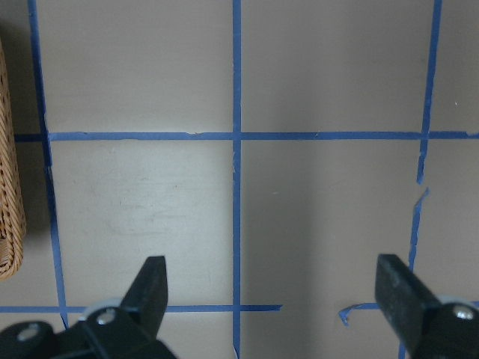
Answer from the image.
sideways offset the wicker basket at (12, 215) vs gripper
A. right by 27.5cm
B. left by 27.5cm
B
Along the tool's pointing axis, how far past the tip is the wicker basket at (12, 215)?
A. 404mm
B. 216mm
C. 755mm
B
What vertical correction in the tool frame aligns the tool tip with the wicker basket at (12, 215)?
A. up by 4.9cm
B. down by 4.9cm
B
